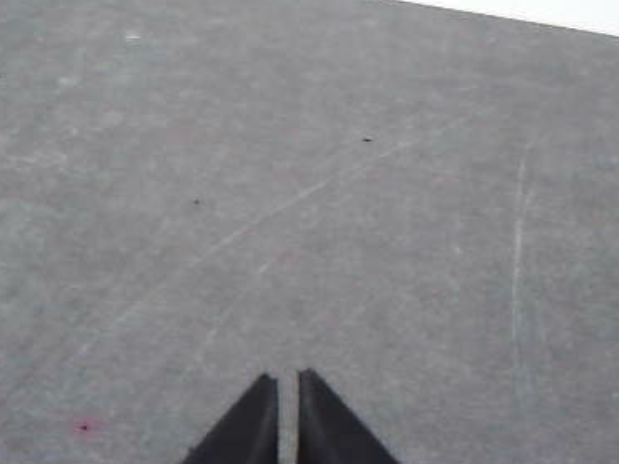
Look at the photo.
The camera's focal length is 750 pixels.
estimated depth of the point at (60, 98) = 0.43 m.
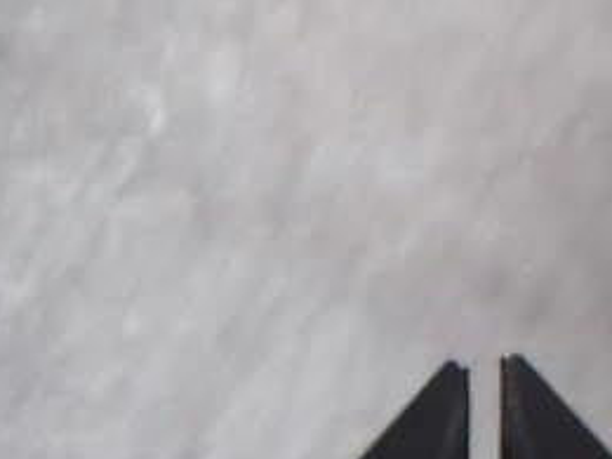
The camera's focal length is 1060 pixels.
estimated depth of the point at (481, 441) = 0.23 m.
